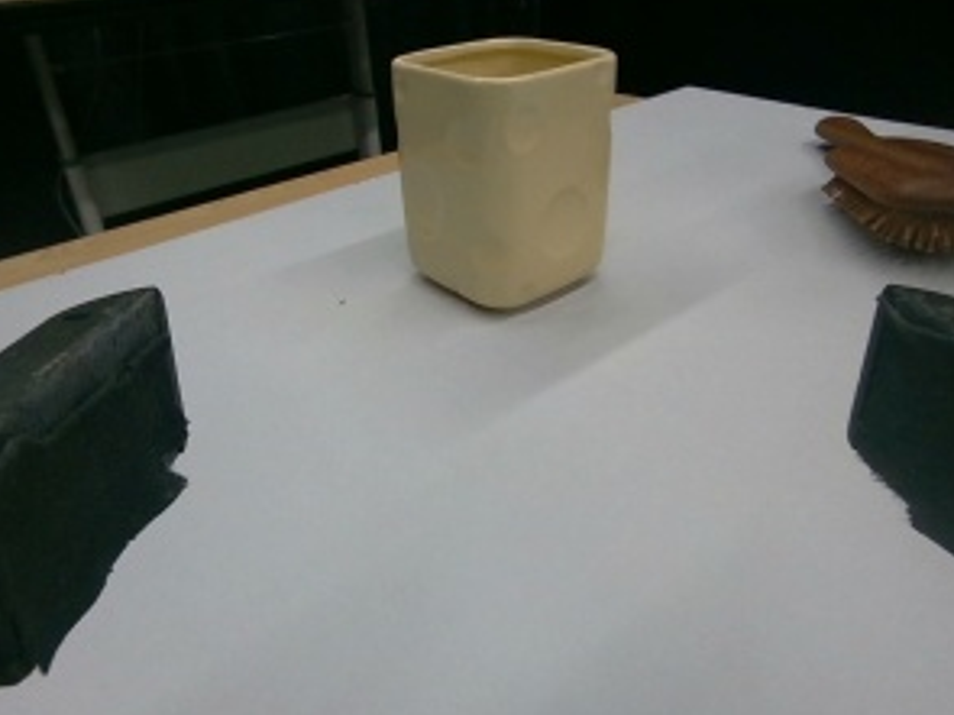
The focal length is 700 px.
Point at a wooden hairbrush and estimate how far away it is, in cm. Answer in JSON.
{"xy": [932, 198], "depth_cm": 33.5}
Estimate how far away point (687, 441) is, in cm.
25.8
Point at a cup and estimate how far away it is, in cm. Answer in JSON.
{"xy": [499, 98], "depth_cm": 27.9}
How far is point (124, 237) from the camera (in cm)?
48.0
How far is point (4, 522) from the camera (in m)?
0.063
